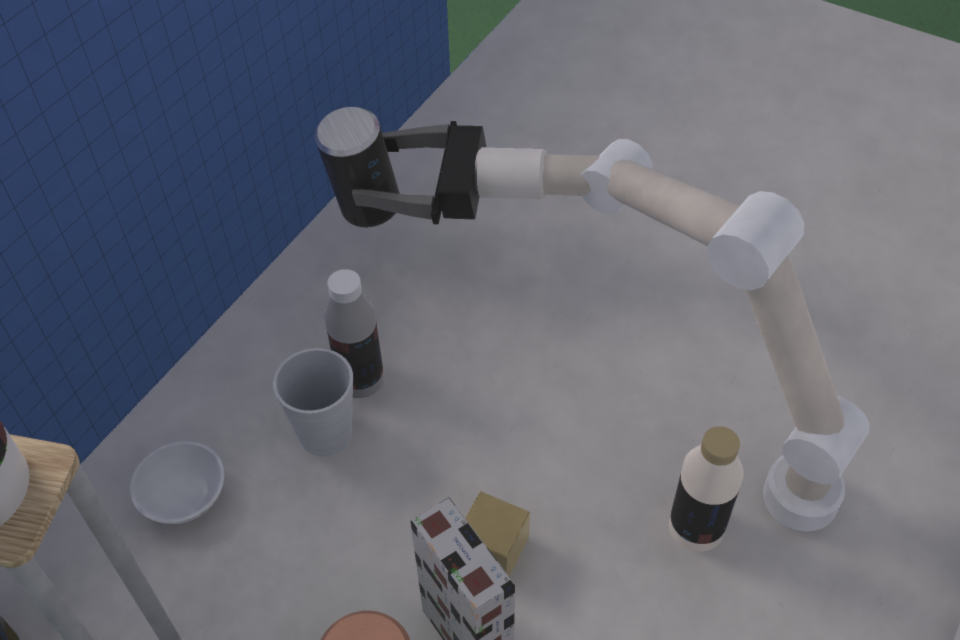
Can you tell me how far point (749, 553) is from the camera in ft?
3.257

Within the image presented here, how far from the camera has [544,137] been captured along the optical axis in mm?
1341

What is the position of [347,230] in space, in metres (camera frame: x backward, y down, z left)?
(-1.249, -0.102, 0.151)

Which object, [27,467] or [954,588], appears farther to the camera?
[954,588]

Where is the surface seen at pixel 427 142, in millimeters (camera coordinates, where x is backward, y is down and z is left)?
(-1149, -186, 55)

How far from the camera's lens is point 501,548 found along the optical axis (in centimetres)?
94.6

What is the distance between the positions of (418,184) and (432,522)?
1.836 feet

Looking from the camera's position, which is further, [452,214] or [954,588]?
[452,214]

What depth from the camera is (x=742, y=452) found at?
105.9cm

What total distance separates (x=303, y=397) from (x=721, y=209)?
0.443 m

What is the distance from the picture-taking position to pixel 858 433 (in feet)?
3.042

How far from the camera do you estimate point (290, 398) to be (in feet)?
3.424

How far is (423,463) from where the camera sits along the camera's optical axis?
1057 mm

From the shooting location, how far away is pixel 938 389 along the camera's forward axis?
1.101 meters

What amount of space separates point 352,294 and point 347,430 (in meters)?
0.141

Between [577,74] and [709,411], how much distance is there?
53.2 cm

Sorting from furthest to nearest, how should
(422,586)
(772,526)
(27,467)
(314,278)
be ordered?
(314,278) > (772,526) > (422,586) > (27,467)

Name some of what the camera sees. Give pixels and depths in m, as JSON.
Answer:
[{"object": "cup", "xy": [317, 390], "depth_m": 1.067}, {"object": "box", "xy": [461, 578], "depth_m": 0.803}]
